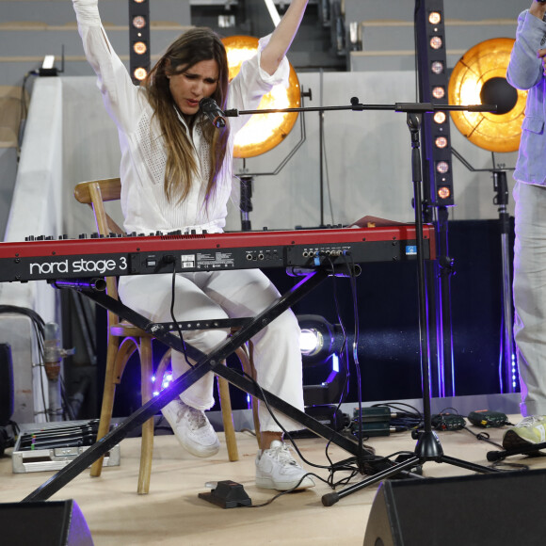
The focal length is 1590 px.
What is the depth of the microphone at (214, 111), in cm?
385.2
